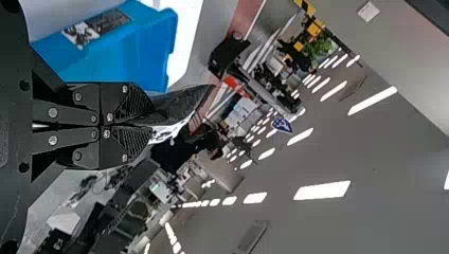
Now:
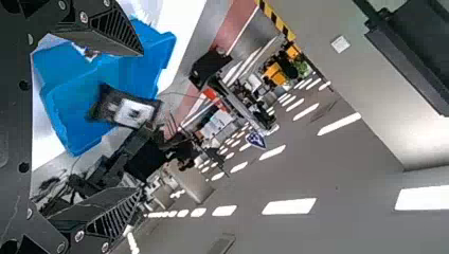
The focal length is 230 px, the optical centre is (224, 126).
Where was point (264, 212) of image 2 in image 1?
[295, 197]
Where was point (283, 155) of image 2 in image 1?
[310, 138]
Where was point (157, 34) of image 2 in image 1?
[154, 12]
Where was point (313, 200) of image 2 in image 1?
[348, 183]
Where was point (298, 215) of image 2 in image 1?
[332, 199]
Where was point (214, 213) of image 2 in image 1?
[245, 200]
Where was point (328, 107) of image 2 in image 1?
[358, 83]
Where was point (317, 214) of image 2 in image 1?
[353, 197]
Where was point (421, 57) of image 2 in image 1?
out of view
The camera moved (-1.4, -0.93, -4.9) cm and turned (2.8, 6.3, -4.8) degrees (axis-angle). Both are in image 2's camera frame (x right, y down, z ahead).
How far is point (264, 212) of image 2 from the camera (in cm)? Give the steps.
In image 1: (295, 197)
Lens distortion: small
Without the rotation = (295, 197) rotated by (-2.8, -6.3, 4.8) degrees = (263, 212)
Shift in x = 263 - 264 = -1 px, too small to triangulate
Depth ≈ 398.5 cm
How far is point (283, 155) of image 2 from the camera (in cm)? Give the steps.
In image 1: (310, 138)
Lens distortion: small
Without the rotation = (310, 138) rotated by (-2.8, -6.3, 4.8) degrees = (281, 155)
Shift in x = 281 - 283 = -2 px, too small to triangulate
Depth ≈ 552.6 cm
